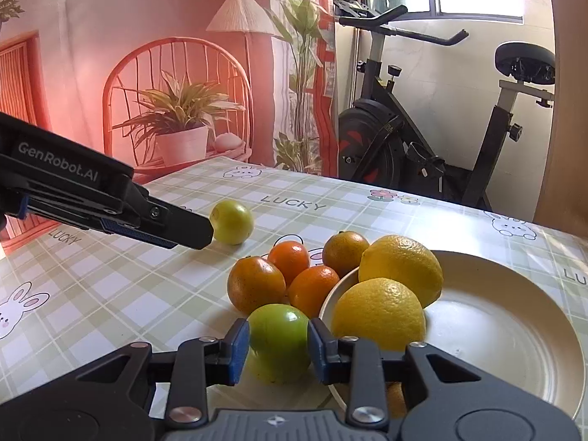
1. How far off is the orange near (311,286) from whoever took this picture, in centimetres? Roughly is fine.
22 centimetres
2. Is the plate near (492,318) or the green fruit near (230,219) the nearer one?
The plate
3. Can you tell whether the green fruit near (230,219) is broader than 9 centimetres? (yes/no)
No
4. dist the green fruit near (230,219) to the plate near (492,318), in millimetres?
253 millimetres
